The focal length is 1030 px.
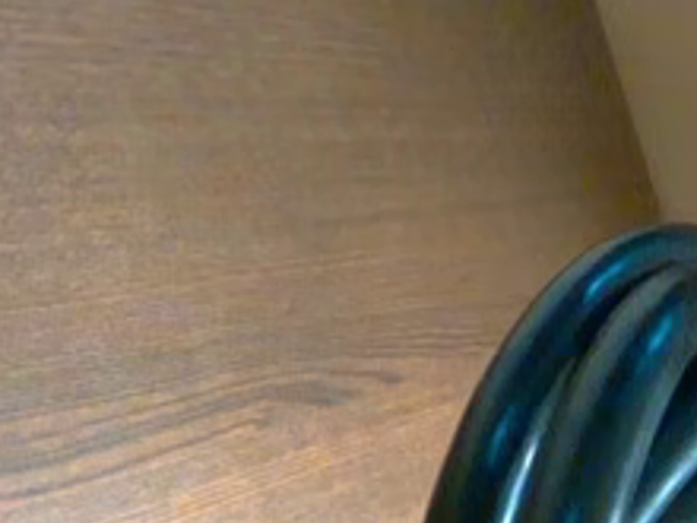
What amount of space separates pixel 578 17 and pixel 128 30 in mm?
445

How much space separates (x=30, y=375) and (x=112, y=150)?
0.109 metres

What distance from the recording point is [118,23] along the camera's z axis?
0.488 m

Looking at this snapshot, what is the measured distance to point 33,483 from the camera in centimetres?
39.3

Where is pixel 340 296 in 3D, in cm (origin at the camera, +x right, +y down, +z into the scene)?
(-0.3, 1.8, 53.7)

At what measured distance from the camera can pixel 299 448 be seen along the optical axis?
19.10 inches

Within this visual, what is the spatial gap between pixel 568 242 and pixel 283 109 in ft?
0.844

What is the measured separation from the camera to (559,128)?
29.42 inches

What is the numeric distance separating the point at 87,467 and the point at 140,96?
0.171 metres

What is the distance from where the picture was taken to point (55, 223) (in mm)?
434

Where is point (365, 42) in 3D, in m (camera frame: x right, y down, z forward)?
(0.012, -0.127, 0.613)

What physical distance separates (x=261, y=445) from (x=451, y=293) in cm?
17.6

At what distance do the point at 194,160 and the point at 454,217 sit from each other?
189mm

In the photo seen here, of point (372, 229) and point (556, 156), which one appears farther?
point (556, 156)

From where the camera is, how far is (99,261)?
1.453 ft

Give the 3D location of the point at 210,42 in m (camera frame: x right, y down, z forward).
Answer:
(-0.065, -0.107, 0.525)

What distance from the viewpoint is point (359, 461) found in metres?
0.511

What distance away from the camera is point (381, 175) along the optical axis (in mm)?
588

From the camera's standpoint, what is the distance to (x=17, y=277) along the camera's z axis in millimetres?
415
